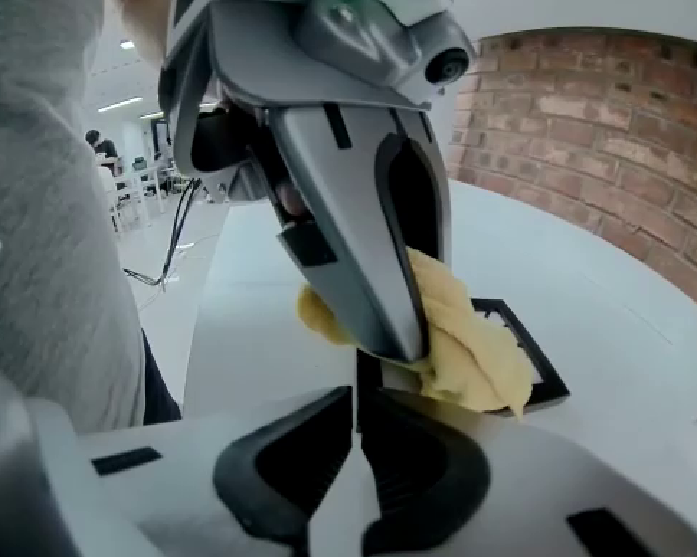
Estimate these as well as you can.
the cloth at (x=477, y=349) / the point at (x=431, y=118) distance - 0.639 m
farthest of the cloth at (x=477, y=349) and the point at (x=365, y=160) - The cloth at (x=477, y=349)
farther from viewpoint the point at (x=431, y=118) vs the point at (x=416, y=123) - The point at (x=431, y=118)
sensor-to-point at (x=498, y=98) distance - 0.412 m
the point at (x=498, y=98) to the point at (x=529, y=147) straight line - 0.175 m
